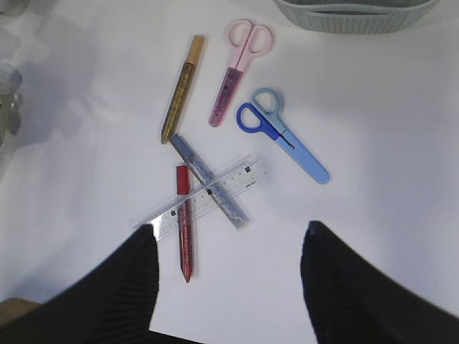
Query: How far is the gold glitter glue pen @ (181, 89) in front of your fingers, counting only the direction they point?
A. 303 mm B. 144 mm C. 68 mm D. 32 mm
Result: A
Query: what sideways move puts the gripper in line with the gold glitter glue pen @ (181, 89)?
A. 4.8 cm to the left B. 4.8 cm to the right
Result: A
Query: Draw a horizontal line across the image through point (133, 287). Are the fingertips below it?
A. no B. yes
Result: A
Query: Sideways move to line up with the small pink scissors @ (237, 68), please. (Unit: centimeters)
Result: 1.6 cm to the right
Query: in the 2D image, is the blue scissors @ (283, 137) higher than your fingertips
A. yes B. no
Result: A
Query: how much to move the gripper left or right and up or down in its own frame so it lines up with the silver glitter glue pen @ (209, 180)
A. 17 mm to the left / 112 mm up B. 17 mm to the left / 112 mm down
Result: B
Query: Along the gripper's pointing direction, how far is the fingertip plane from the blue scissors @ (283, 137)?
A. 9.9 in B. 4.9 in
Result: A
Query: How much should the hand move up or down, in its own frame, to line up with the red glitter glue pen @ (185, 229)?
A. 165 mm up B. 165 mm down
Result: B
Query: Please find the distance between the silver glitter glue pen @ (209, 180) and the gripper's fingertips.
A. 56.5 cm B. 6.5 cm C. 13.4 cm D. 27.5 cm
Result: D
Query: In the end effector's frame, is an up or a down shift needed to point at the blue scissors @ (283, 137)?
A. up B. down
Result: B
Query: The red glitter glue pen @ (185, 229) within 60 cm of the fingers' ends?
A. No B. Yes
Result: B
